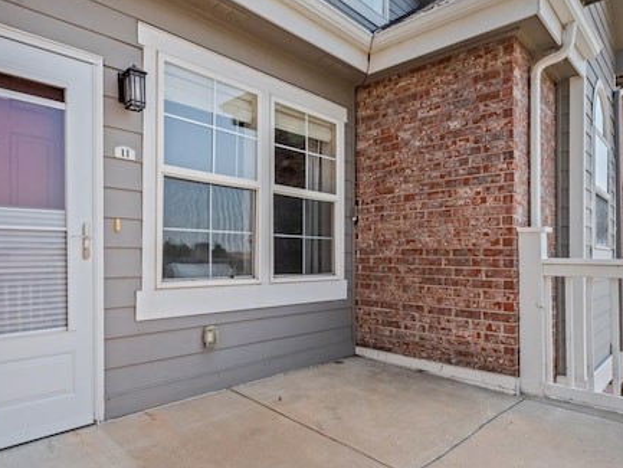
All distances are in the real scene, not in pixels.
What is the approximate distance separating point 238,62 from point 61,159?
1.67 m

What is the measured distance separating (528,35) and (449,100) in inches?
28.4

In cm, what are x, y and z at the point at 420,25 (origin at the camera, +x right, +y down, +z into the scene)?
(92, -180, 381)

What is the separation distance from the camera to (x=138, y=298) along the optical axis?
2.67 metres

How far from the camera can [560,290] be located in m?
4.45

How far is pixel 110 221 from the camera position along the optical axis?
8.34 ft

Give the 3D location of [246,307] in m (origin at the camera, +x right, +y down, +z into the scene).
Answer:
(-0.55, 0.61, 3.38)

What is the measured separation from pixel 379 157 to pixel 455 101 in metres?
0.85

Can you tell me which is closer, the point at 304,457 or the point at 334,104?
the point at 304,457

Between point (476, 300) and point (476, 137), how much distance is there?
4.53 ft

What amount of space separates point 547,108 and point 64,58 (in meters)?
4.26

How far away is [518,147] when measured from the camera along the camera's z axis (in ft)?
12.1

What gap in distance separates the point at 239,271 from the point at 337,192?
143 centimetres

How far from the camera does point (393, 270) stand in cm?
421

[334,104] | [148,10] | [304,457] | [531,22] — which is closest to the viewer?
[304,457]

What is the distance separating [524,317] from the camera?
355 cm

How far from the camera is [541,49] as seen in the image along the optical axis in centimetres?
396

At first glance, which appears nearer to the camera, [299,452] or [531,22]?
[299,452]

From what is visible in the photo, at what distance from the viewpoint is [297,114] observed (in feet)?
13.0

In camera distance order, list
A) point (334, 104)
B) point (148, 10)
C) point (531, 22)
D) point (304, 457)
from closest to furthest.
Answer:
point (304, 457)
point (148, 10)
point (531, 22)
point (334, 104)

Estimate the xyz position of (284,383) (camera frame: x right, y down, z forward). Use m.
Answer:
(-0.24, 1.23, 3.39)

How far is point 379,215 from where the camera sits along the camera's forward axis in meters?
4.34
